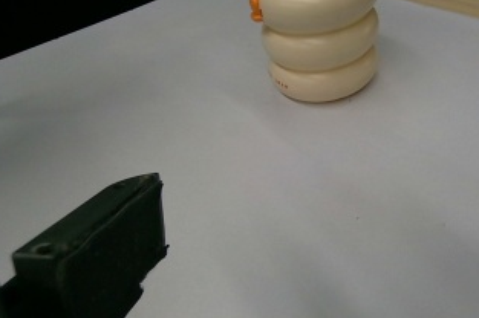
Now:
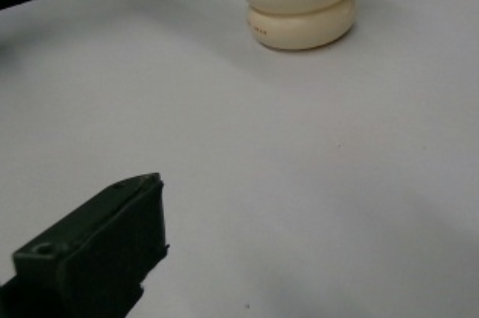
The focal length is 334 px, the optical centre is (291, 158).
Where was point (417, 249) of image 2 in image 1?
out of view
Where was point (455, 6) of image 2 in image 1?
[478, 53]
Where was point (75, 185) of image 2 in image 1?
hidden
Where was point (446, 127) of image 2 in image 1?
[468, 199]
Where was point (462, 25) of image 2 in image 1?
out of view
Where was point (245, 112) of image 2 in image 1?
[267, 172]
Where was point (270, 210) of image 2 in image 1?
[292, 286]
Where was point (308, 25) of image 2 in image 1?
[329, 80]
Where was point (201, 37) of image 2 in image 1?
[223, 82]
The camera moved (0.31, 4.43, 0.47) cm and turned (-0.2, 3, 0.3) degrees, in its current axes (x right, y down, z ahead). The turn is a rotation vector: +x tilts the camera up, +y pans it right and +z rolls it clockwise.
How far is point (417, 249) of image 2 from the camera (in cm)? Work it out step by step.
Match in image 1: out of view, so can't triangulate
Estimated depth ≈ 15.9 cm
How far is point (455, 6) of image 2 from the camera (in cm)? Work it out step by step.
Match in image 1: (478, 53)
Lens distortion: small
With the camera's turn undone = (478, 53) rotated by (0.2, -3, -0.3) degrees = (455, 54)
Shift in y = 54 - 6 = 48 px
Pixels from centre = 54 - 158 = -104 px
Depth = (focal length × move down - pixels from centre × move ahead) / shift = (334 × 4.43 - (-104) × 0.47) / 48 = (1479.62 - (-48.88)) / 48 = 1528.5 / 48 = 31.8 cm
